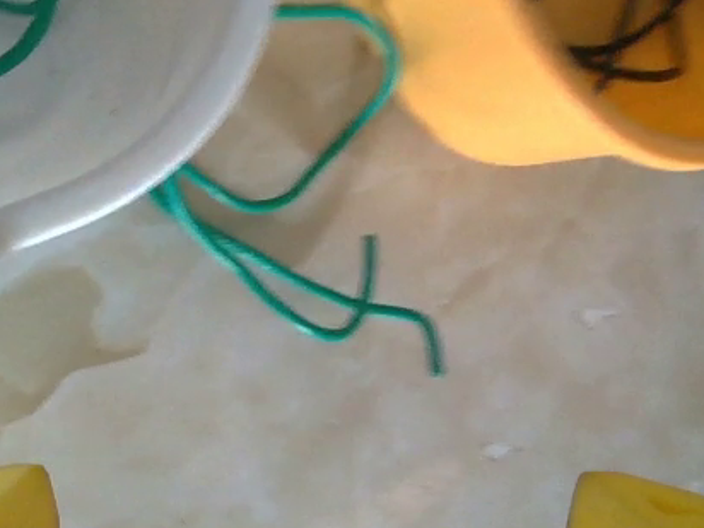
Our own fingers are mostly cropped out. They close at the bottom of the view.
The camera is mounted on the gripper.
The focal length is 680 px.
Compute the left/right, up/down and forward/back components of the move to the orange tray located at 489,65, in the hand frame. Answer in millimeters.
right by 35, up by 48 and forward by 67
